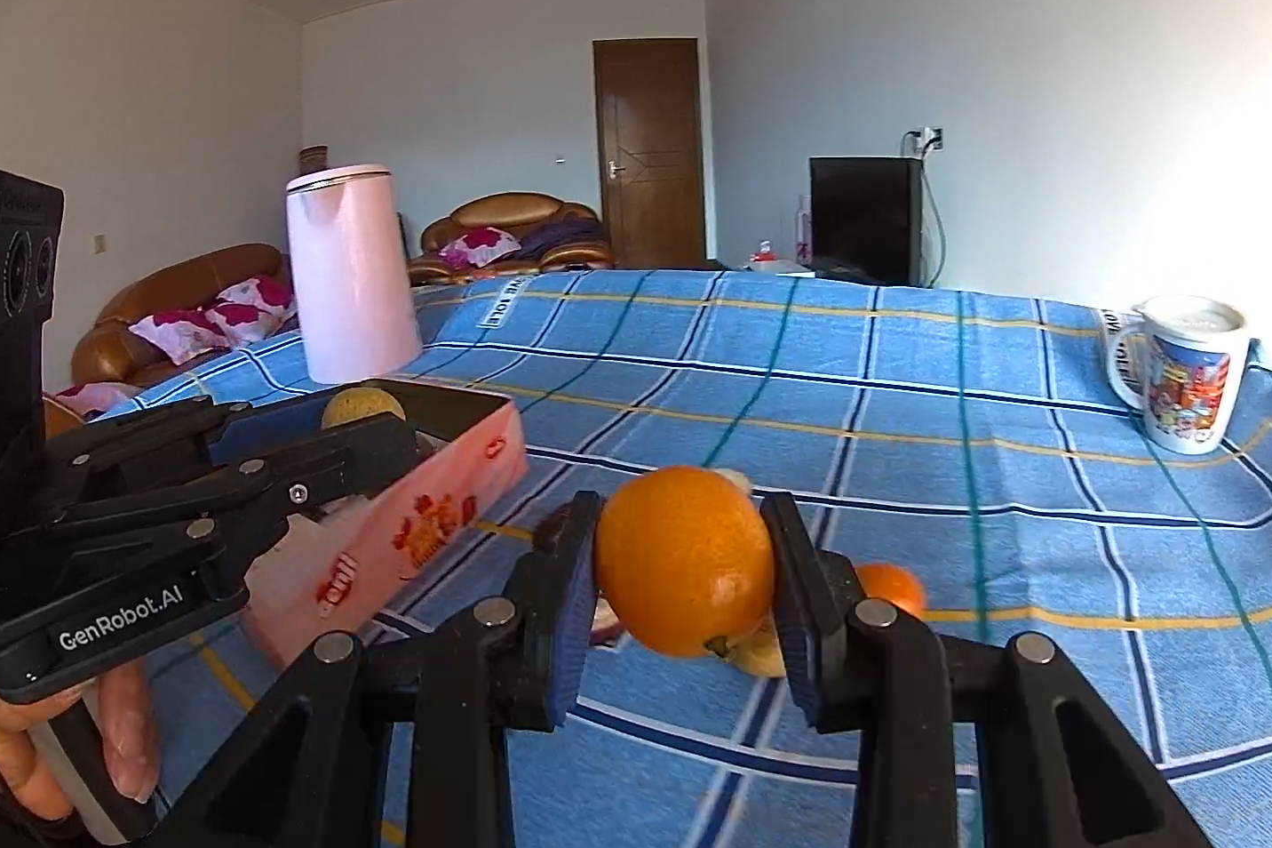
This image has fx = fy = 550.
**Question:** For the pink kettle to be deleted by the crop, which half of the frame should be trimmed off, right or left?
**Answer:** Left

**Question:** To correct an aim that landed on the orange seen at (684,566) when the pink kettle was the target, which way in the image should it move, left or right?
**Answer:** Left

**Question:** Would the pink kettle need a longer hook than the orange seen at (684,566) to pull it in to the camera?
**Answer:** Yes

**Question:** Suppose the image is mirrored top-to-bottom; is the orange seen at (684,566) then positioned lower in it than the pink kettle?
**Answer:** No

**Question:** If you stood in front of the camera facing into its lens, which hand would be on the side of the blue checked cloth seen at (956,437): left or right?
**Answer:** Left

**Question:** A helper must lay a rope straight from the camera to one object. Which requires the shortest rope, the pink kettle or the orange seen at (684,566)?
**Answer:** The orange

